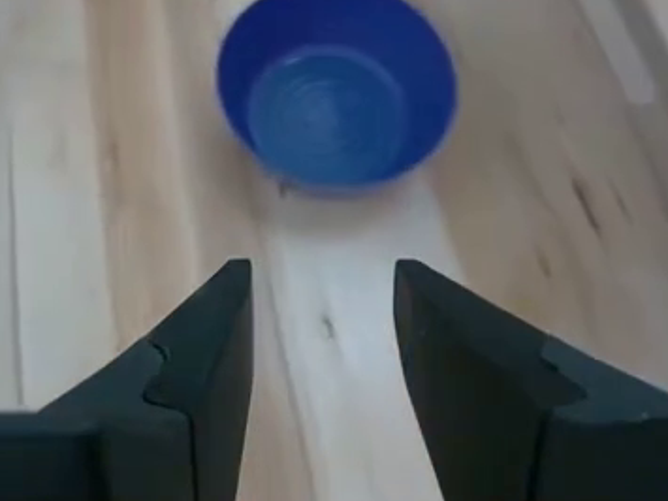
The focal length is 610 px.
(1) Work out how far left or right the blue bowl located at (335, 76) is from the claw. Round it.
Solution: 3 cm right
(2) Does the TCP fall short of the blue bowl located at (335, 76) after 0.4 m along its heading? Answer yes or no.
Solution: no
